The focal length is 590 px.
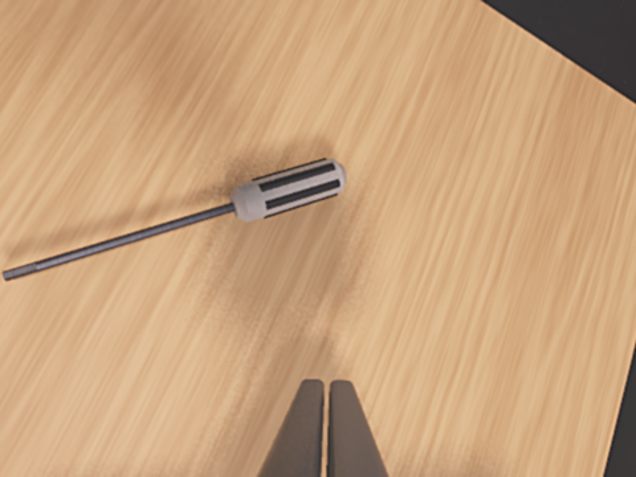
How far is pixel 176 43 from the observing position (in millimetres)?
231

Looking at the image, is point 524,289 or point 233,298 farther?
point 524,289

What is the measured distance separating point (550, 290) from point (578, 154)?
71 millimetres

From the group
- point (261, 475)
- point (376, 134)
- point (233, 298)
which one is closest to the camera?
point (261, 475)

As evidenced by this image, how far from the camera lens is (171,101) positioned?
226 mm

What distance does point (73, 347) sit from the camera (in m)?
0.201

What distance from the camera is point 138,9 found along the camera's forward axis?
229 mm

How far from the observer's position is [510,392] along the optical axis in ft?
0.812

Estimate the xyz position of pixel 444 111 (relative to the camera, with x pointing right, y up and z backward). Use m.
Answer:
(0.057, 0.057, -0.263)

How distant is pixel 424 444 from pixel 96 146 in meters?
0.169

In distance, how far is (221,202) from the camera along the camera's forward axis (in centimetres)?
22.5

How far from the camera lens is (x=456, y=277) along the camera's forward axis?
0.818 ft

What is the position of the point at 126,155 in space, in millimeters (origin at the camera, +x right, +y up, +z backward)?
(-70, 30, -217)

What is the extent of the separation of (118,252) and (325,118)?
0.321 feet

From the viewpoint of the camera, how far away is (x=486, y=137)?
0.877ft

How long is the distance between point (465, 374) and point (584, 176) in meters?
0.117

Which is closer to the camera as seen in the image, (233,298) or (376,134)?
(233,298)
